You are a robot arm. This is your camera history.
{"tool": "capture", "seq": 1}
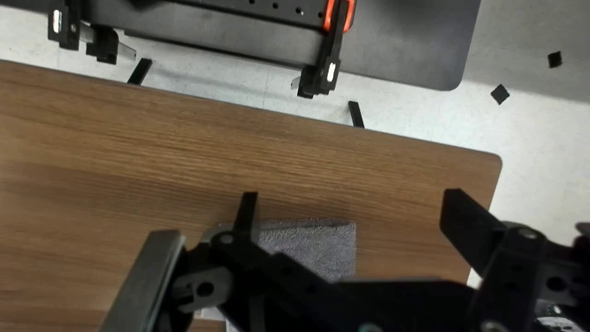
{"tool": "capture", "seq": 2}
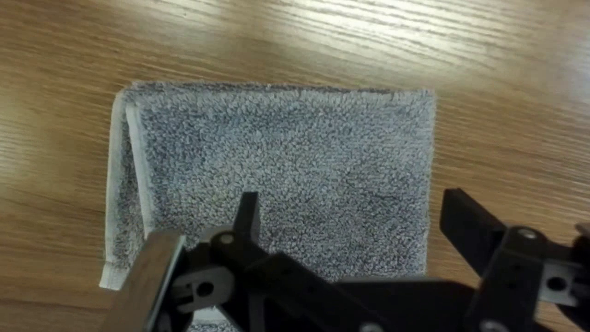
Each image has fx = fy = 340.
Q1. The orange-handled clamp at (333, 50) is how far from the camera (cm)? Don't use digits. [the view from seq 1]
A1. thirty-seven centimetres

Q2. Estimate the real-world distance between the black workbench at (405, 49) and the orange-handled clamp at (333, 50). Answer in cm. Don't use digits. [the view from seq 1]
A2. ten centimetres

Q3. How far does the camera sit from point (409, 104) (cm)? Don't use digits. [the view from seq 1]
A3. one hundred twelve centimetres

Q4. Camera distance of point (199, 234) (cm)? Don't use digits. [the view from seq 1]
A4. forty-two centimetres

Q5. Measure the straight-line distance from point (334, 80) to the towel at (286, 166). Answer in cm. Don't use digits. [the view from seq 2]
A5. six centimetres

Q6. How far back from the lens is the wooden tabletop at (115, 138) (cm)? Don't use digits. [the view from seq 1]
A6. thirty-nine centimetres

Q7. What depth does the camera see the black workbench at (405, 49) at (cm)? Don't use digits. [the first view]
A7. forty-one centimetres

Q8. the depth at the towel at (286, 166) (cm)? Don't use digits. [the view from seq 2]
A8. twenty-one centimetres

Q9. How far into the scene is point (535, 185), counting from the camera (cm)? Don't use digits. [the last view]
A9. twenty-three centimetres

